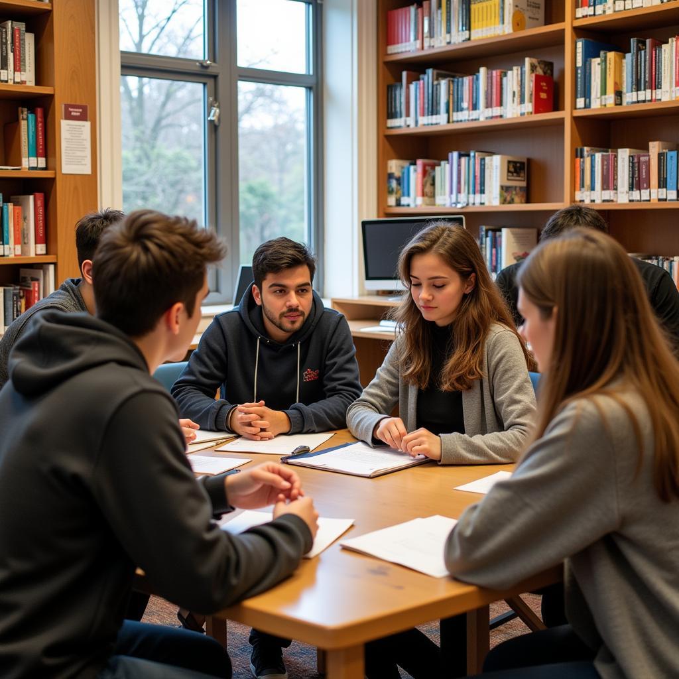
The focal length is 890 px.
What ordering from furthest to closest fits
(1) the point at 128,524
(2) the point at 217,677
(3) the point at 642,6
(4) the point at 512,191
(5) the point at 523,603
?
(4) the point at 512,191, (3) the point at 642,6, (5) the point at 523,603, (2) the point at 217,677, (1) the point at 128,524

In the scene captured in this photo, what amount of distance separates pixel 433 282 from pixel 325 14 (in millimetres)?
3343

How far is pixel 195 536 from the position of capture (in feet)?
3.81

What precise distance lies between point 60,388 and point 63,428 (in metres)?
0.06

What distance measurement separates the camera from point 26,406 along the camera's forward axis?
49.9 inches

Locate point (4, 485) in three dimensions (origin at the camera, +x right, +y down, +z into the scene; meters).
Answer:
(-0.46, 0.20, 1.23)

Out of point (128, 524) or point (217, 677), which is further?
point (217, 677)

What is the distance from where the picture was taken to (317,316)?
2.63m

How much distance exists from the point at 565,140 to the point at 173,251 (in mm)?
3127

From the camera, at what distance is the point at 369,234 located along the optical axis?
4.69 metres

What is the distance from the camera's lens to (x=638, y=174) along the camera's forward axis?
12.6 feet

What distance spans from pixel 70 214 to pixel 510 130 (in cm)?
228

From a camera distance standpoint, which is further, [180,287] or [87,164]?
[87,164]

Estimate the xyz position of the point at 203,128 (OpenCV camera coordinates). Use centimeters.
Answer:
(-72, -112, 472)

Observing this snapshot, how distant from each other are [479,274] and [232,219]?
2808 mm

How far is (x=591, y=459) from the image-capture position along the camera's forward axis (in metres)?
1.21

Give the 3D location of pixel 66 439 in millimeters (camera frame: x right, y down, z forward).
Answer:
(-368, 135, 1195)

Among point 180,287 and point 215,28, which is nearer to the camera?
point 180,287

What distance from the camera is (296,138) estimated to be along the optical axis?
5.13 metres

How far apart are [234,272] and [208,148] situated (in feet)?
2.23

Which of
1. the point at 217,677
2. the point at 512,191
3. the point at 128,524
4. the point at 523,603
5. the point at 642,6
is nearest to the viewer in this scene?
the point at 128,524

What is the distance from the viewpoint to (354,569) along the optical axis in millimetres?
1343

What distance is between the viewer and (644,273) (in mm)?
3064
